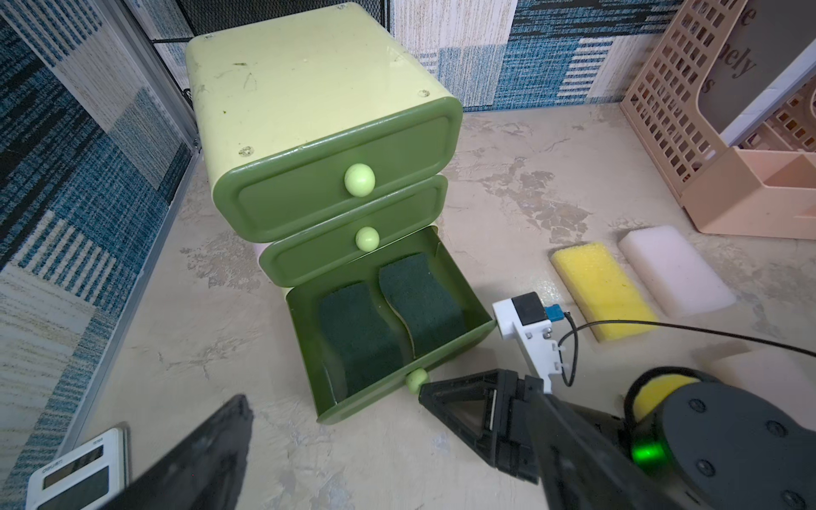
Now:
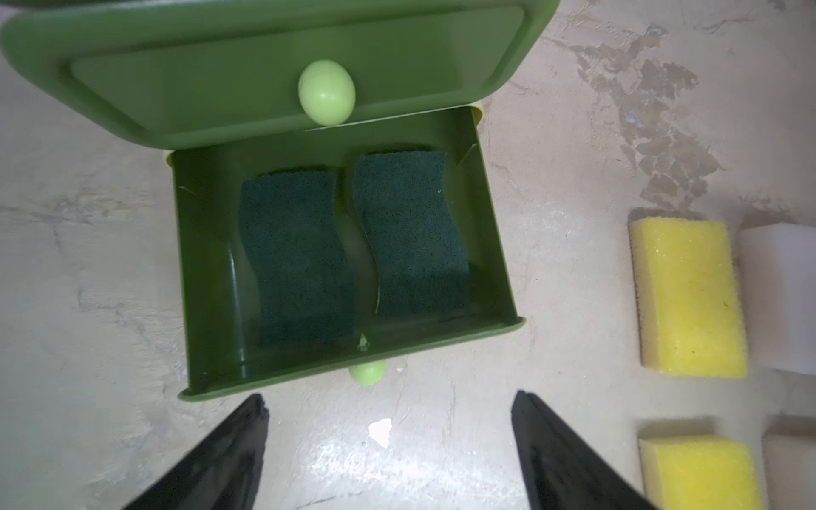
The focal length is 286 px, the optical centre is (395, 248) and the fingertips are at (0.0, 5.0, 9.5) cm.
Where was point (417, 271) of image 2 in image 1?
[430, 320]
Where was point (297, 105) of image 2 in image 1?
[356, 247]
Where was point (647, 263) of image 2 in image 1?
[567, 276]
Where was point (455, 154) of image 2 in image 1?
[432, 252]
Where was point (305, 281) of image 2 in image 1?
[367, 345]
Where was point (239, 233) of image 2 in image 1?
[321, 331]
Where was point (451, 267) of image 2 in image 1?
[450, 312]
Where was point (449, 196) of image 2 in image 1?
[435, 274]
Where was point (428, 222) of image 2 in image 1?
[428, 290]
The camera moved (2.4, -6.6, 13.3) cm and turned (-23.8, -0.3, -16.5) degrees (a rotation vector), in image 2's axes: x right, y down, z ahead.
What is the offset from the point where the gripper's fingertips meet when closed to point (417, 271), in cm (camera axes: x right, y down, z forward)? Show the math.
In image 1: (430, 320)
Lens distortion: small, but non-square pixels can throw off triangulation
Depth: about 21.8 cm
Right of the camera: about 1.7 cm
Down from the camera: about 1.6 cm
Offset = (right, down, depth) - fingertips = (1.7, 1.6, 21.8) - (0.0, 5.0, 9.5) = (1.7, -3.4, 12.3) cm
Between the fingers? no
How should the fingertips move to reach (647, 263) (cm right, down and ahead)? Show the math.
In image 1: (567, 276)
Lens distortion: small
Without the rotation = (567, 276) rotated by (23.8, 0.3, 16.5) degrees = (573, 206)
Parallax in x = 573 - 647 = -74 px
Pixels from centre = 573 - 395 = 178 px
Depth = (focal length * move right - pixels from centre * move ahead) / parallax = (286 * 2.4 - 178 * 13.3) / (-74) = (686.4 - 2367.4) / (-74) = -1681 / (-74) = 22.7 cm
Right of the camera = (x - centre x) * depth / focal length = (647 - 395) * 22.7 / 286 = 20.0 cm
Down from the camera = (y - centre y) * depth / focal length = (263 - 248) * 22.7 / 286 = 1.2 cm
Offset = (right, down, depth) - fingertips = (20.0, 1.2, 22.7) - (0.0, 5.0, 9.5) = (20.0, -3.8, 13.2) cm
Between the fingers? no
